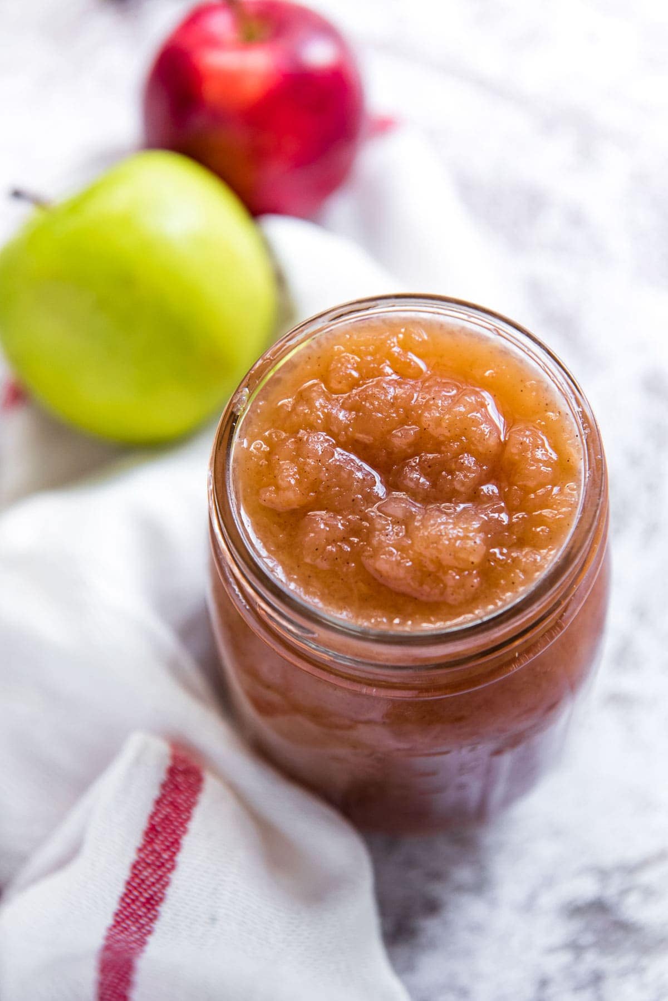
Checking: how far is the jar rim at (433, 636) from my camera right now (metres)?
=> 0.320 metres
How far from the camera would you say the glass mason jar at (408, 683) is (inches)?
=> 13.1 inches
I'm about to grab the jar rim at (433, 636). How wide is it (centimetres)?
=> 8.1 centimetres
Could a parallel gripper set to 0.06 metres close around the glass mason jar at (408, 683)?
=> nope
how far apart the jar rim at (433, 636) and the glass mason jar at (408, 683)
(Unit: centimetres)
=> 1.8 centimetres
